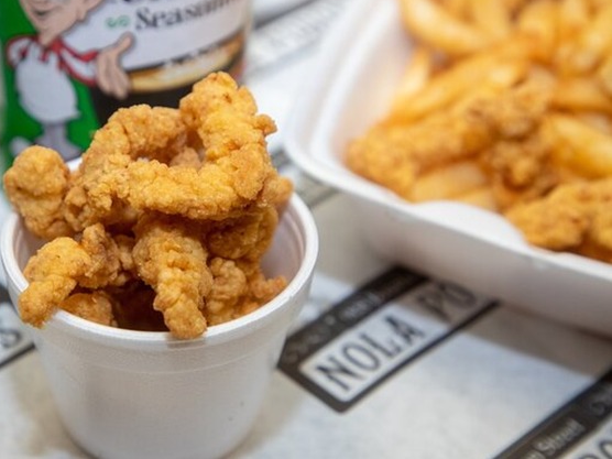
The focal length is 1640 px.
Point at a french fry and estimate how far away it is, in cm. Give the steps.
Pixel: (461, 84)
Opposite edges: (389, 117), (525, 58)
Size in the image = √((525 - 389)² + (117 - 58)²) = 148 px
Real size ≈ 4.4 cm
Distance = focal length · real size / size in the image = 1640 · 4.4 / 148 = 48.8 cm
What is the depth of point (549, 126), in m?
0.46
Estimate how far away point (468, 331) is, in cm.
46.0
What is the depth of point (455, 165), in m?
0.47
